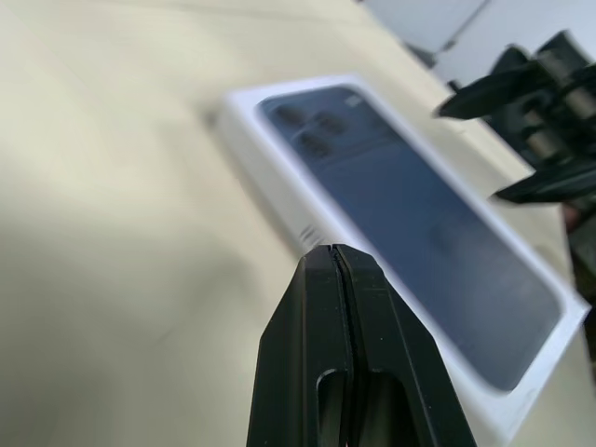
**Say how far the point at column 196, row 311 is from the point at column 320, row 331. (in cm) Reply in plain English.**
In the real scene, the point at column 196, row 311 and the point at column 320, row 331 are separated by 7.7 centimetres, point to point.

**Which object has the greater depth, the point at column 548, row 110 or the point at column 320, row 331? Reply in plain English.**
Out of the point at column 548, row 110 and the point at column 320, row 331, the one further from the camera is the point at column 548, row 110.

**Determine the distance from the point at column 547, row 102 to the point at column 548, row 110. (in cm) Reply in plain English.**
Straight-line distance, the point at column 547, row 102 to the point at column 548, row 110: 0.5 centimetres.

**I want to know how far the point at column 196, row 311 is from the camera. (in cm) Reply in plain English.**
Looking through the camera, the point at column 196, row 311 is about 12.7 centimetres away.

